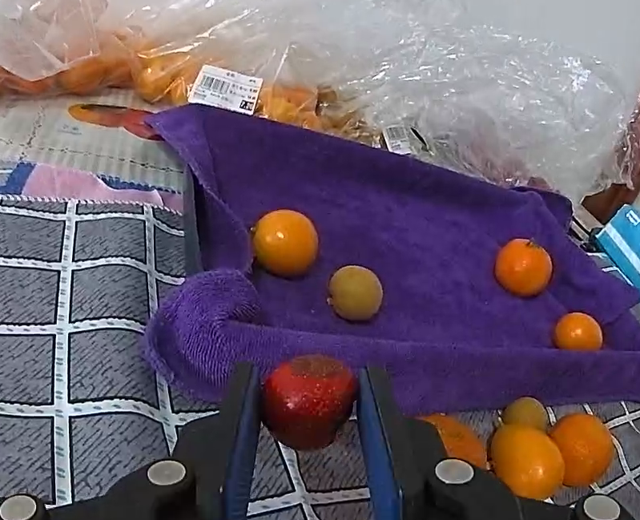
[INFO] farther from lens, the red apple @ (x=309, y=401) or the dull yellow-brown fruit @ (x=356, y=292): the dull yellow-brown fruit
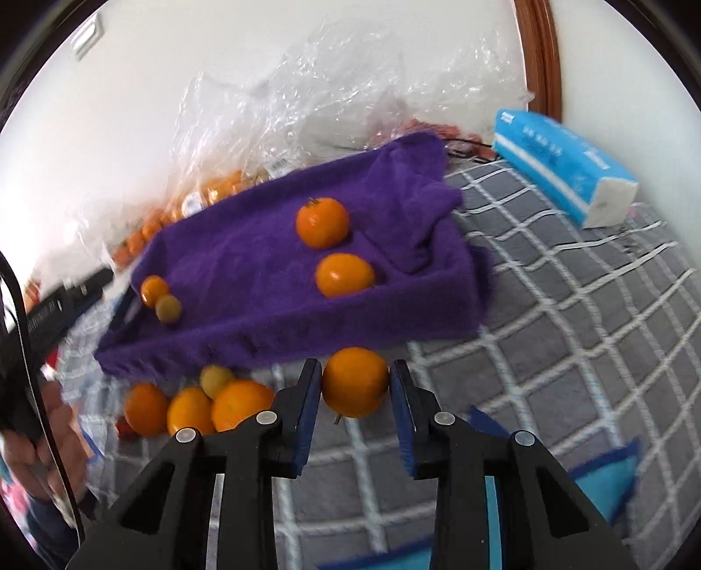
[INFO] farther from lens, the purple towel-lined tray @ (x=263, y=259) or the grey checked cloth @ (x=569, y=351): the purple towel-lined tray
